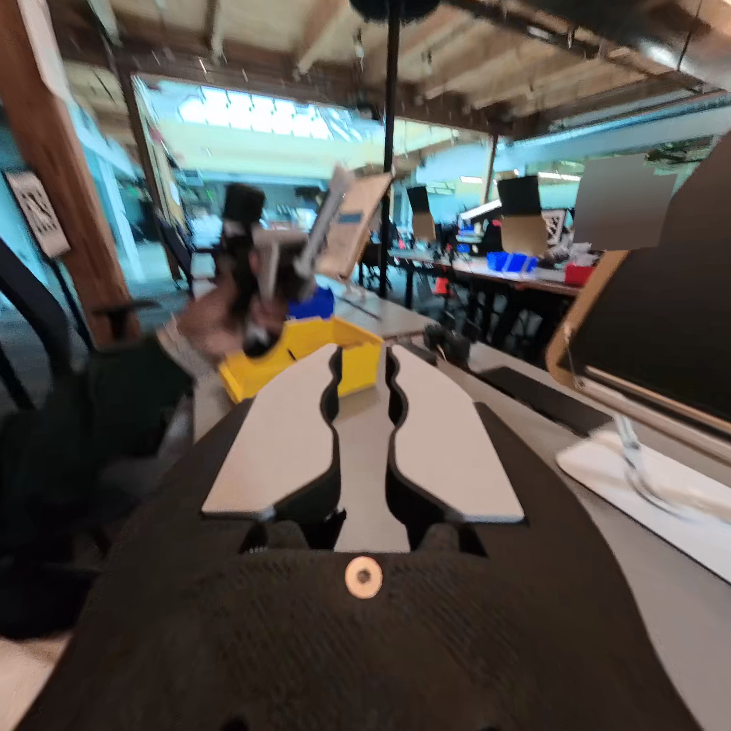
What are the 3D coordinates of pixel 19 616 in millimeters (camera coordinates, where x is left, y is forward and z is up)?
(313, 278, -227)

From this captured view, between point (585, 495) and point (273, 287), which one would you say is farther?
point (585, 495)

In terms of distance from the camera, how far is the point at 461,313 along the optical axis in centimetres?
356.1

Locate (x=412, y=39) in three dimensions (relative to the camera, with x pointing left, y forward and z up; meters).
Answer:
(-0.649, 4.200, 4.471)

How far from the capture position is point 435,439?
82mm

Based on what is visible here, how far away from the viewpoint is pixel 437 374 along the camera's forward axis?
0.110 meters

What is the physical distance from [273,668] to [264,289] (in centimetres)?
28.2

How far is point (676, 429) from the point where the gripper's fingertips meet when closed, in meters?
0.355

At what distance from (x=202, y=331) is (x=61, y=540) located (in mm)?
263

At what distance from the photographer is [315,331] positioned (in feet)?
2.484

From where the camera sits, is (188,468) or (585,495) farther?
(585,495)

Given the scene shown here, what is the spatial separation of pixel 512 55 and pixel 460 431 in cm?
677.3

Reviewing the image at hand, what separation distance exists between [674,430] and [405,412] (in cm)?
37.2

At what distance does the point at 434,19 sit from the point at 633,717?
19.287ft

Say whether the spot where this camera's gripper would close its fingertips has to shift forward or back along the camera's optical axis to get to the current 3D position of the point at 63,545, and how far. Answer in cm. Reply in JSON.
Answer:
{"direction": "forward", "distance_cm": 18.0}

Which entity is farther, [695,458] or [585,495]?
[695,458]

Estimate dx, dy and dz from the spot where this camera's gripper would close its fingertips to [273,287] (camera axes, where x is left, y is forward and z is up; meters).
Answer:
(0.093, 0.168, 0.073)

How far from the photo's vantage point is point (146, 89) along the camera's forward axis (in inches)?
181.24

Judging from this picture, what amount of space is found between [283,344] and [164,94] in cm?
645.9

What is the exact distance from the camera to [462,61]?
16.261ft

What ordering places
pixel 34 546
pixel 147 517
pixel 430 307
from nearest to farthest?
pixel 147 517 < pixel 34 546 < pixel 430 307

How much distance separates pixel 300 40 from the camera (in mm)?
4467

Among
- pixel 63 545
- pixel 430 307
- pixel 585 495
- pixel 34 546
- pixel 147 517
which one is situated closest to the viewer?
pixel 147 517

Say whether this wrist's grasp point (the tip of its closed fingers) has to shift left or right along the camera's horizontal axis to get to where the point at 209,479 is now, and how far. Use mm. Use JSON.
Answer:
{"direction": "left", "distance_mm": 35}

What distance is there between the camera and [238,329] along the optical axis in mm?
327

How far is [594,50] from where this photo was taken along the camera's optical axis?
13.282 feet

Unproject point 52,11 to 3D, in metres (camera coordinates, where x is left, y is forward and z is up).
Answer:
(3.755, 3.678, 4.239)
